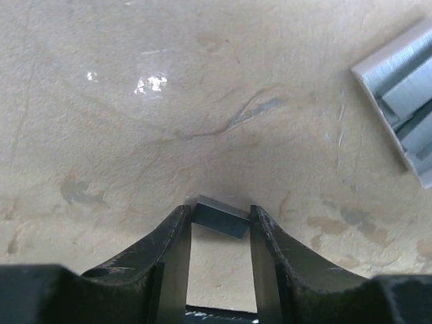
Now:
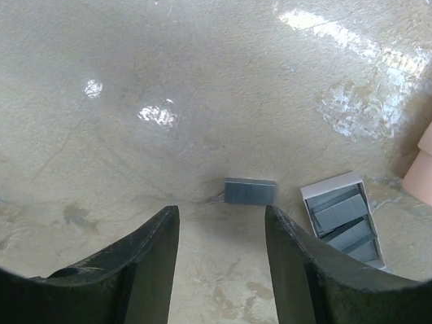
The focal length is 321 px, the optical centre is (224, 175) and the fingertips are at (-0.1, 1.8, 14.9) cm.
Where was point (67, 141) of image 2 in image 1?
[28, 100]
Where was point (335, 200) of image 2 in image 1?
[410, 68]
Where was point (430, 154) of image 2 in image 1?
out of view
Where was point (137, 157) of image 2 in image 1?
[119, 94]
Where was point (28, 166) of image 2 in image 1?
out of view
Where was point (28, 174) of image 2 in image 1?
[3, 157]
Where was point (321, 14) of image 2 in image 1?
out of view
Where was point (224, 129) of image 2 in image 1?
[220, 15]
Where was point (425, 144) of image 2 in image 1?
out of view
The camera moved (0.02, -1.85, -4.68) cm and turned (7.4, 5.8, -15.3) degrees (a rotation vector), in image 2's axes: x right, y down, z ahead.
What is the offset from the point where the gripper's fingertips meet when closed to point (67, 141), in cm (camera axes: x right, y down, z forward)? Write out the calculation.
Same point in image 1: (28, 100)
Lens distortion: small
Corrected for the turn = (28, 100) rotated by (-7.4, -5.8, 15.3) degrees = (11, 84)
Disparity in y = 84 - 141 = -57 px
Pixels from centre = 84 - 175 = -91 px
Depth = (focal length * move down - pixels from centre * move ahead) / disparity = (321 * (-1.85) - (-91) * (-4.68)) / (-57) = (-593.85 - 425.88) / (-57) = -1019.73 / (-57) = 17.9 cm
Right of the camera = (x - centre x) * depth / focal length = (67 - 224) * 17.9 / 321 = -8.8 cm
Down from the camera = (y - centre y) * depth / focal length = (141 - 175) * 17.9 / 321 = -1.9 cm
From the fingertips = (right, down, depth) - fingertips = (-8.8, -1.9, 17.9) - (-0.1, 1.8, 14.9) = (-8.7, -3.7, 3.0) cm
Between the fingers? no
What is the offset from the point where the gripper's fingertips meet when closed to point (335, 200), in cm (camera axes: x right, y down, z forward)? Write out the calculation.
Same point in image 1: (410, 68)
Lens distortion: small
Corrected for the turn = (410, 68) rotated by (-7.4, -5.8, 15.3) degrees = (380, 160)
Disparity in x = 380 - 335 = 45 px
Pixels from centre = 380 - 224 = 156 px
Depth = (focal length * move right - pixels from centre * move ahead) / disparity = (321 * 0.02 - 156 * (-4.68)) / 45 = (6.42 - (-730.08)) / 45 = 736.5 / 45 = 16.4 cm
Right of the camera = (x - centre x) * depth / focal length = (335 - 224) * 16.4 / 321 = 5.7 cm
Down from the camera = (y - centre y) * depth / focal length = (200 - 175) * 16.4 / 321 = 1.3 cm
From the fingertips = (right, down, depth) - fingertips = (5.7, 1.3, 16.4) - (-0.1, 1.8, 14.9) = (5.8, -0.5, 1.5) cm
Between the fingers? no
